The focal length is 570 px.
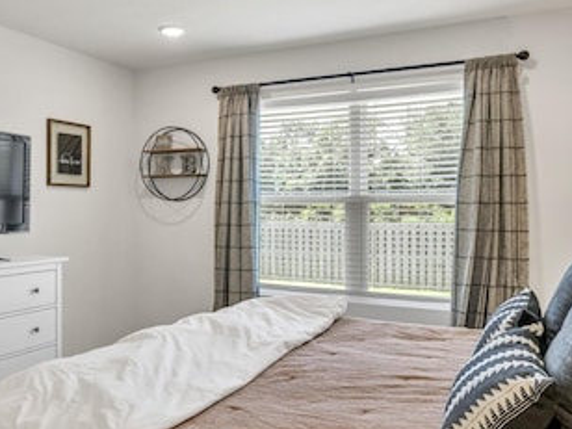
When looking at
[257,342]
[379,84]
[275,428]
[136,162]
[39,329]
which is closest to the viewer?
[275,428]

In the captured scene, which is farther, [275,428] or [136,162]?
[136,162]

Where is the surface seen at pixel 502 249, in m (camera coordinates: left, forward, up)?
(-1.31, 3.70, -0.21)

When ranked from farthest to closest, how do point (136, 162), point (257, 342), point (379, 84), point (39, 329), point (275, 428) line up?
1. point (136, 162)
2. point (379, 84)
3. point (39, 329)
4. point (257, 342)
5. point (275, 428)

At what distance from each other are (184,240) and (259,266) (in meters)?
0.69

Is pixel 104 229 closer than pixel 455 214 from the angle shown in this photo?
No

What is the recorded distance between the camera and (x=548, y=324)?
205cm

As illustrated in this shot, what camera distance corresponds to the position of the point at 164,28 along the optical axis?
3.71 metres

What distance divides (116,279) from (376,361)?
9.81 feet

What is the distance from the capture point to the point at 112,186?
4619 mm

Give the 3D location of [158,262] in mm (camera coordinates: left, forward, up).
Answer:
(1099, 4757, -409)

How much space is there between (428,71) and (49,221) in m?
2.87

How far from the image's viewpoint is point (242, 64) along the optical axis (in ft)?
14.7

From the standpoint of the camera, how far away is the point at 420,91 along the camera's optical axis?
13.2ft

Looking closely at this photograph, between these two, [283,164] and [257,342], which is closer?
[257,342]

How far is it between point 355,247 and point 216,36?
5.98ft

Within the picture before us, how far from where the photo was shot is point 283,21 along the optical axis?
370 centimetres

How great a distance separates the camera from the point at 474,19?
3807 mm

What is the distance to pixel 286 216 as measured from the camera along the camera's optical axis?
447 centimetres

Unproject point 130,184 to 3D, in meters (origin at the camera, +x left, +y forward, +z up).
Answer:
(1.36, 4.81, 0.26)

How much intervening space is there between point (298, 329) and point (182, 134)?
255 centimetres

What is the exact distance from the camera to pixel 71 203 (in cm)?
419

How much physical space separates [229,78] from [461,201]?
1993 mm
